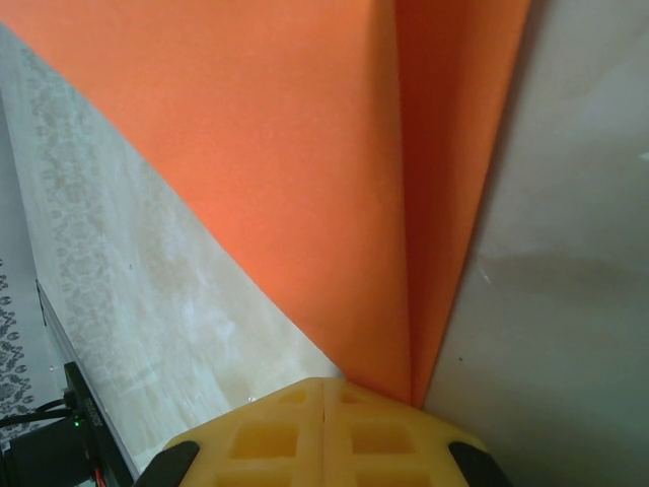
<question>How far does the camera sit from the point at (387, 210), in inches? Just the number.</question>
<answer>2.8</answer>
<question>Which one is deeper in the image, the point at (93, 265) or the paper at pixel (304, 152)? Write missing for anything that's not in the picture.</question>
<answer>point at (93, 265)</answer>
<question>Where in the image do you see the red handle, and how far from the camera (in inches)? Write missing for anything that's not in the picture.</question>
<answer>missing</answer>
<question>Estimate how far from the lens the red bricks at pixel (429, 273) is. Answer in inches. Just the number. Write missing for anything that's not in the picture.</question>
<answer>missing</answer>
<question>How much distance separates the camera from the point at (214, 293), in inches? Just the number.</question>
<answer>5.3</answer>
